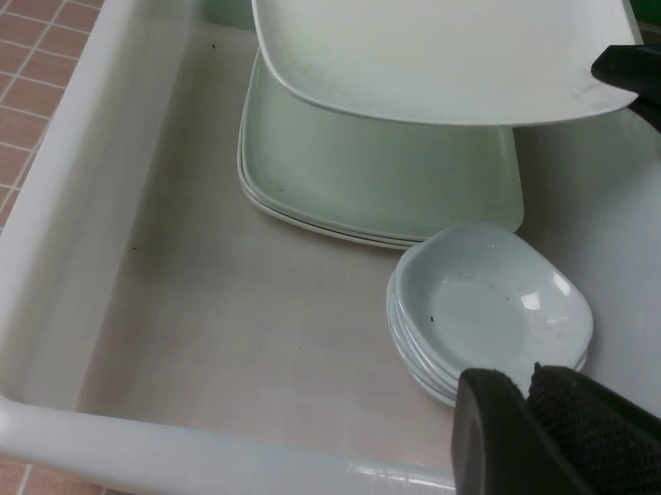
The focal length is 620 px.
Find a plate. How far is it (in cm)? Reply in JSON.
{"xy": [370, 177], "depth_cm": 53.6}
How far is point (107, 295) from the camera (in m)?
0.450
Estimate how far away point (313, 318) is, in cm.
47.0
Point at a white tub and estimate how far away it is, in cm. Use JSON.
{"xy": [173, 365], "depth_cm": 43.3}
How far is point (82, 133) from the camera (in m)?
0.357
